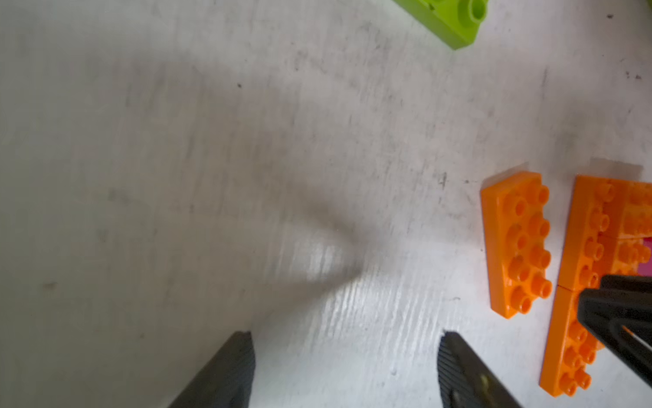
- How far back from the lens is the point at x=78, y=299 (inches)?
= 3.3
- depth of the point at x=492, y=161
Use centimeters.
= 13.1
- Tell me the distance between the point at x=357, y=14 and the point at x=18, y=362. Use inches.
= 5.2
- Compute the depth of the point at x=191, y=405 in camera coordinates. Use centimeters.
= 7.0
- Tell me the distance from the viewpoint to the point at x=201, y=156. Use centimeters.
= 8.7
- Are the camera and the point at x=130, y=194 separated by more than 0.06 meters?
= yes
